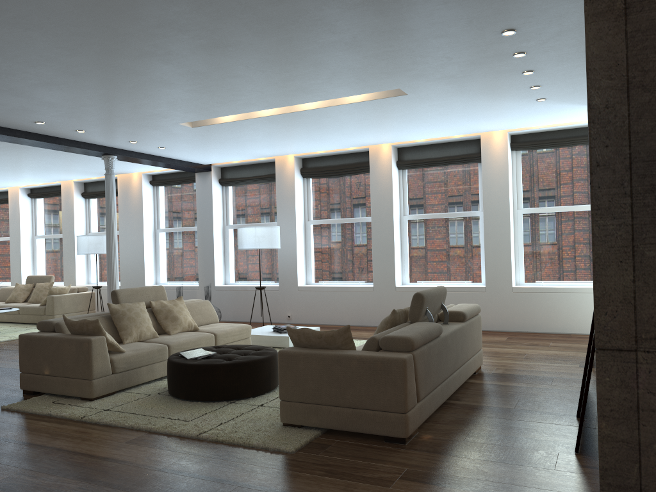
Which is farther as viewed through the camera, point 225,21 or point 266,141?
point 266,141

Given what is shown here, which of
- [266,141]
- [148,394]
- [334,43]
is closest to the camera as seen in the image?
[334,43]

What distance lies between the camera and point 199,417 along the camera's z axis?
4.53 m

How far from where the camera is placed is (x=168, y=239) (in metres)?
11.9

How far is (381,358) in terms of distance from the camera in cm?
387

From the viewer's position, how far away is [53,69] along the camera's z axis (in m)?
5.05

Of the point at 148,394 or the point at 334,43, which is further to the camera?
the point at 148,394

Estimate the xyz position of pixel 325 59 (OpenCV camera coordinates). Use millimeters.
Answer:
(-20, -1641, 5008)

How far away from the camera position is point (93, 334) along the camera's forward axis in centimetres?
528

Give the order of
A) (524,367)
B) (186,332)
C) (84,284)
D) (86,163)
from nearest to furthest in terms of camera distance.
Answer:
(524,367) → (186,332) → (86,163) → (84,284)

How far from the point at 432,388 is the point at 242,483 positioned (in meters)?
1.70

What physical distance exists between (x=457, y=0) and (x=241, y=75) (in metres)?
2.28

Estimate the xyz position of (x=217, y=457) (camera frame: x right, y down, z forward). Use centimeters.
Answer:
(-72, 137, 368)

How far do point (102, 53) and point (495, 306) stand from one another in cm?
641

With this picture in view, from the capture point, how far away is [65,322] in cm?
542

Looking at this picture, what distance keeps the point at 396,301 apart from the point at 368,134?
2.78 meters

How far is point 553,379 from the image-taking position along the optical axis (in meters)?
5.50

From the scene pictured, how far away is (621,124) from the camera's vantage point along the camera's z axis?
1.59 m

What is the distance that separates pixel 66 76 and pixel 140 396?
303 cm

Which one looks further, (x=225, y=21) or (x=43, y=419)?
(x=43, y=419)

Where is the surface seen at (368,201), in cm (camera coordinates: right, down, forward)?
(71, -78, 992)

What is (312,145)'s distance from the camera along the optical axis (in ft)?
29.8

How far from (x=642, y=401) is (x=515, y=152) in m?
7.72
